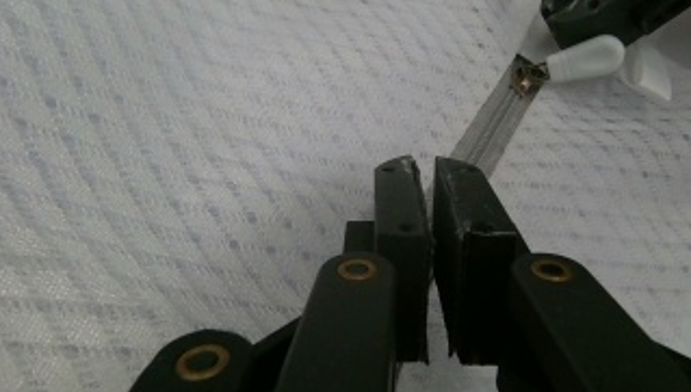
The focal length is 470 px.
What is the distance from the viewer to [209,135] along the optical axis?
11.0 centimetres

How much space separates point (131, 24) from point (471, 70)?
9.1cm

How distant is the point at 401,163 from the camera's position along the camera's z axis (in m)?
0.10

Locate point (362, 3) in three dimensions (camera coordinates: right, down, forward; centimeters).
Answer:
(0.5, -5.5, 13.4)

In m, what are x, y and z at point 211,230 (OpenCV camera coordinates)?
(-0.029, 0.007, 0.104)

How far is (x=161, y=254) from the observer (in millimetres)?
100

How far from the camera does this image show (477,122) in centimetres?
13.1

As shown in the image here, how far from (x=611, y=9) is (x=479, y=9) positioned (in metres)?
0.04

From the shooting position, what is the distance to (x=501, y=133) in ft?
0.43

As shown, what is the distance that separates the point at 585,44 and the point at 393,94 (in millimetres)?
57

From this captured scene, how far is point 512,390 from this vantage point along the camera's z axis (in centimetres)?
7.1

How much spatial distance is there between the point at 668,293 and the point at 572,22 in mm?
81

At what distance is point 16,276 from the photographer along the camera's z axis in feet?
0.30

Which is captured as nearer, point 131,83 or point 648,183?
point 131,83

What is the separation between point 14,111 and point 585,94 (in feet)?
0.50

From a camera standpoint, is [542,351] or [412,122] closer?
[542,351]

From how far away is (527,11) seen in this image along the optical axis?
0.489 feet

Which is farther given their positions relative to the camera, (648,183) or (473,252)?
(648,183)

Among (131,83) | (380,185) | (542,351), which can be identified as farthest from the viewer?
(131,83)

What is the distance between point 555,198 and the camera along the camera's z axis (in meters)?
0.13

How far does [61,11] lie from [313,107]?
6.1 cm

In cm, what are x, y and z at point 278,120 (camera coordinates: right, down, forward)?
(-1.6, -1.9, 11.6)

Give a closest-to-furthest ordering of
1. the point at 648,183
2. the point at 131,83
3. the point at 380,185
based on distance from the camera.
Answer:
the point at 380,185 → the point at 131,83 → the point at 648,183
